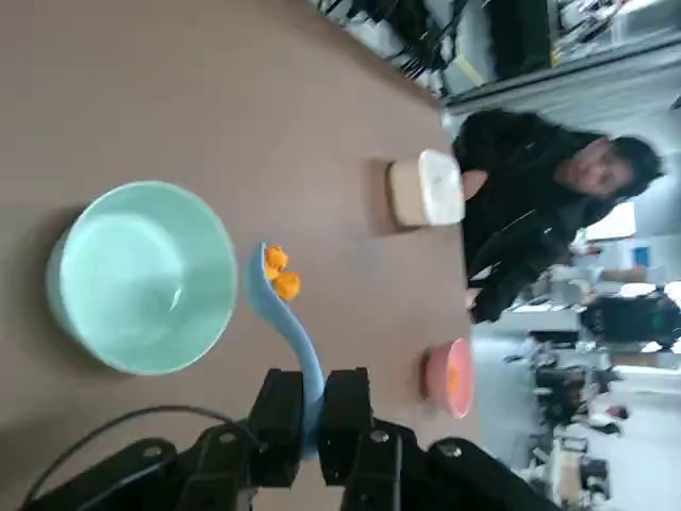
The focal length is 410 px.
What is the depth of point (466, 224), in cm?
154.5
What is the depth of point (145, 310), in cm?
29.3
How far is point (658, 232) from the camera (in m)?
7.801
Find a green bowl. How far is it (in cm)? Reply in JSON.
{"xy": [143, 272], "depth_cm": 29.5}
